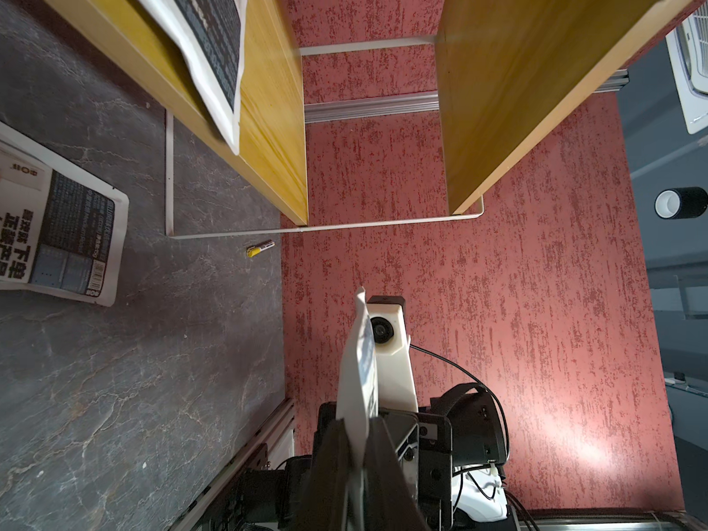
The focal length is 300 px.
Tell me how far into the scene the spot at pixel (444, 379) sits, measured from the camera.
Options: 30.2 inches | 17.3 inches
30.2 inches
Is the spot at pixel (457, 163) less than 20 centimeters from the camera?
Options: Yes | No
No
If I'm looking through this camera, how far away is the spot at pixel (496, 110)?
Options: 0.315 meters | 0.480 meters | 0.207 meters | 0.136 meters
0.207 meters
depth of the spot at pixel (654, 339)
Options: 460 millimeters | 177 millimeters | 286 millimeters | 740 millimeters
740 millimeters
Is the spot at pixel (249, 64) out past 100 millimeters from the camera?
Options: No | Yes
Yes
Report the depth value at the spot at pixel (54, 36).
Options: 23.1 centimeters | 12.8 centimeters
23.1 centimeters
